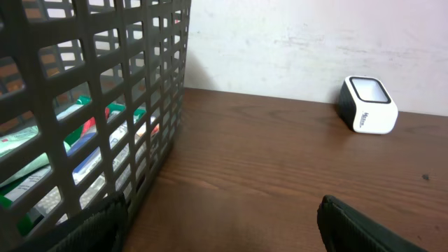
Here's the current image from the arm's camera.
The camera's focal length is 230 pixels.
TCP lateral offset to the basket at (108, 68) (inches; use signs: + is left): 2.9
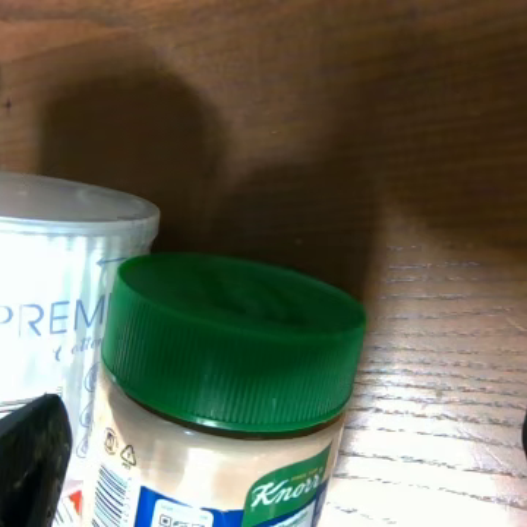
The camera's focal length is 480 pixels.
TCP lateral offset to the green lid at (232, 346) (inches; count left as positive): 0.4
